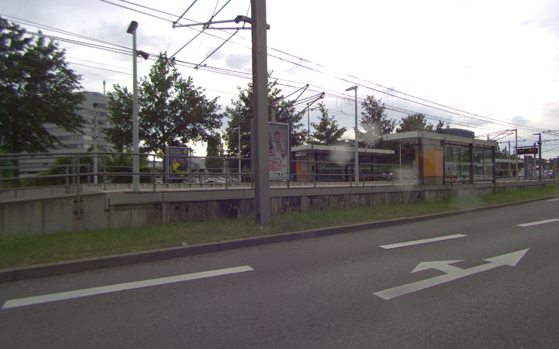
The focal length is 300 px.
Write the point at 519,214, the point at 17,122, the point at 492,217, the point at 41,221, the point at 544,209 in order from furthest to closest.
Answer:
the point at 17,122
the point at 544,209
the point at 519,214
the point at 492,217
the point at 41,221

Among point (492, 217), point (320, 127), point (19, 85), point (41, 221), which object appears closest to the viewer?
point (41, 221)

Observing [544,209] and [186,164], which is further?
[186,164]

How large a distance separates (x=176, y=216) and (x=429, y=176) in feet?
43.3

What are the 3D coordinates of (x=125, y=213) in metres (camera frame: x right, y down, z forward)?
(-3.59, 0.87, 7.18)

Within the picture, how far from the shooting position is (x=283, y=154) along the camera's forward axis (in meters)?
10.3

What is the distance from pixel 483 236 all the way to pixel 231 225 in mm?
6053

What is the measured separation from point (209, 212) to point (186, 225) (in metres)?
1.67

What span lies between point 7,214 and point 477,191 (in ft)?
70.4

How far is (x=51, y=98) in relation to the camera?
2586 cm

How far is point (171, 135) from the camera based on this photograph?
31.4 meters

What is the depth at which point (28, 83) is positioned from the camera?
22.7m

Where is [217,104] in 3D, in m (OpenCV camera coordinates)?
(-6.49, -7.03, 32.18)

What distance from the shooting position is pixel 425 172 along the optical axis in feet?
51.2

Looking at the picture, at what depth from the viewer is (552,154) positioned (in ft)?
124

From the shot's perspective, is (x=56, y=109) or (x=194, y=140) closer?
(x=56, y=109)

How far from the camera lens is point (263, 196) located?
8.01 metres

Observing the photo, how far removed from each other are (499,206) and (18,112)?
99.3ft

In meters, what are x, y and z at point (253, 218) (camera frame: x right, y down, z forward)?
(-0.70, 1.14, 8.17)

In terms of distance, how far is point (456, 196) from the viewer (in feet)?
50.9

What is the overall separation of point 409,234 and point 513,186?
2174cm

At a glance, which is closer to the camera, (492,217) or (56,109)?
(492,217)

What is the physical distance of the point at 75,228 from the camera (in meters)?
6.45
